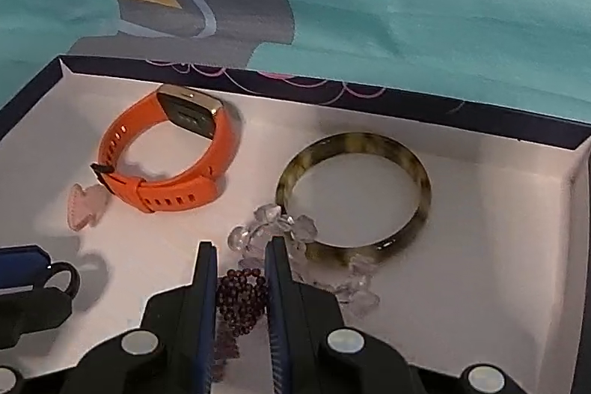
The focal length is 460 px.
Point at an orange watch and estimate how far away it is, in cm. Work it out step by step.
Location: (195, 112)
Opposite edges: (142, 210), (191, 89)
Apparent span = √((191 - 142)² + (210 - 89)²) = 131 px
True span ≈ 6.1 cm
Depth = focal length · true span / apparent span = 460 · 6.1 / 131 = 21.4 cm
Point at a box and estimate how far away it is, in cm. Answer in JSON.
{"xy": [503, 278], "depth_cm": 13.7}
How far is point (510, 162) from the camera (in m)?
0.162
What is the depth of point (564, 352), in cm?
10.6
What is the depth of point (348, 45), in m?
0.271
